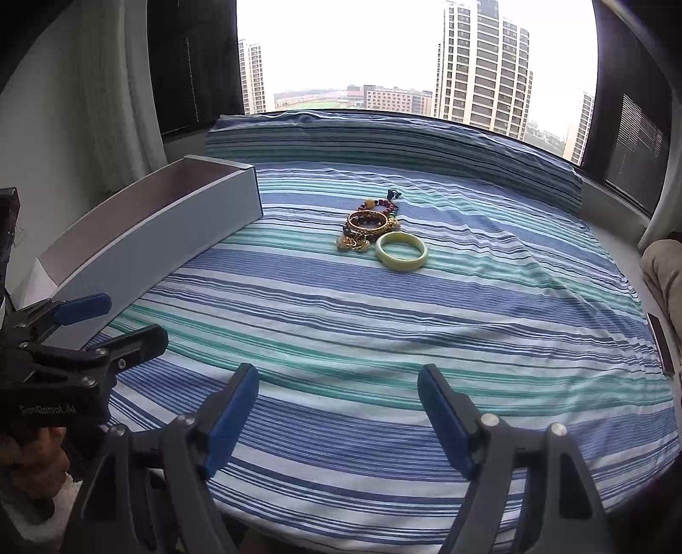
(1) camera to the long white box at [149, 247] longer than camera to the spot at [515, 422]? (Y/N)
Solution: Y
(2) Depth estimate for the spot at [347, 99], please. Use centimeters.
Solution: 67.5 centimeters
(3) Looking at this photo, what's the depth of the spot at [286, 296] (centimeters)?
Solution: 31.4 centimeters
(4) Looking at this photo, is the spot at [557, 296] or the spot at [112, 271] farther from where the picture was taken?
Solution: the spot at [557, 296]
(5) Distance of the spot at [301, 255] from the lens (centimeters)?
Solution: 37.0 centimeters
